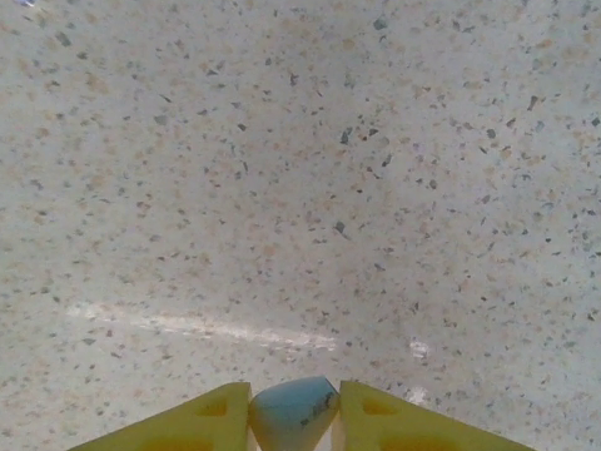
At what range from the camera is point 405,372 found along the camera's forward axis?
19.3 centimetres

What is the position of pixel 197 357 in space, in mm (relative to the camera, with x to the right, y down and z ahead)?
(-41, 53, 194)

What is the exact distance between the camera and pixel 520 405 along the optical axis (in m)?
0.195

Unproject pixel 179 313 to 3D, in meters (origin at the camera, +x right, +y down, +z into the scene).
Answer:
(-0.047, 0.034, 0.188)

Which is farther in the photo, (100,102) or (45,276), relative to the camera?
(45,276)

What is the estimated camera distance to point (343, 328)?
188mm

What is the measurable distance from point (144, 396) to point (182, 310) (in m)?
0.045

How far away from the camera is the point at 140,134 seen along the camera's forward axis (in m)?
0.167

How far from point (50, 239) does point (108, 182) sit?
1.32 inches

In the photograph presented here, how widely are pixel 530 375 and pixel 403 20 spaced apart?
0.140 meters

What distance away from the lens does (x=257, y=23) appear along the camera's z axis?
0.155 meters

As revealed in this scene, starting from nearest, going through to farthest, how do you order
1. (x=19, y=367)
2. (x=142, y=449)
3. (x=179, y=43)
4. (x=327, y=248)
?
(x=142, y=449) < (x=179, y=43) < (x=327, y=248) < (x=19, y=367)

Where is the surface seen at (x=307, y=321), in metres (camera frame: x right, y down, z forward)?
(0.003, 0.036, 0.187)

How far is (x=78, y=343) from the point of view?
0.194 meters

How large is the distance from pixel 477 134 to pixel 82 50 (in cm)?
13.3

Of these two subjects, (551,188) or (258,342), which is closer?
(551,188)

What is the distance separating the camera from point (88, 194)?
0.572 feet

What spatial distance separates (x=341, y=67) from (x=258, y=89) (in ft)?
0.091

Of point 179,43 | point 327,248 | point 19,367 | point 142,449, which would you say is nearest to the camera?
point 142,449

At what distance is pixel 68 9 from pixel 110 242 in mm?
80

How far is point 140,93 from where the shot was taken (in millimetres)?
163

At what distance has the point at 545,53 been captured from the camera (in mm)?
155

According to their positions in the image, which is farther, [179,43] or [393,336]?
[393,336]
